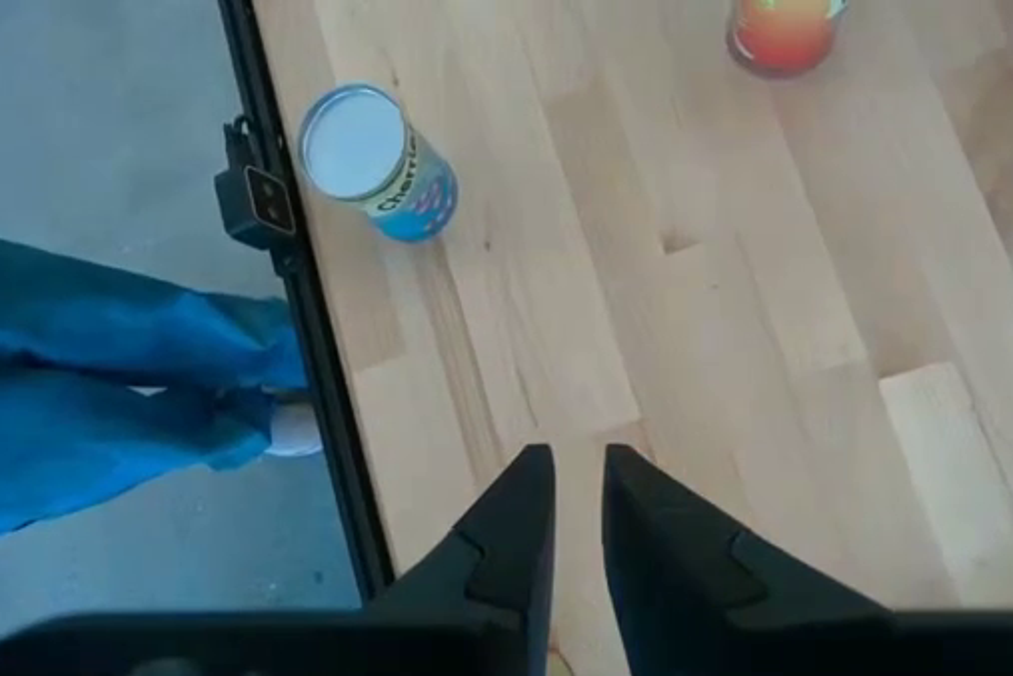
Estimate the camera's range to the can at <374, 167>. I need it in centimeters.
Around 36.3 centimeters.
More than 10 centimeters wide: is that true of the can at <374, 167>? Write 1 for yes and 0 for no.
0
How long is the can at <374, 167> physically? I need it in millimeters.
Somewhere around 113 millimeters.
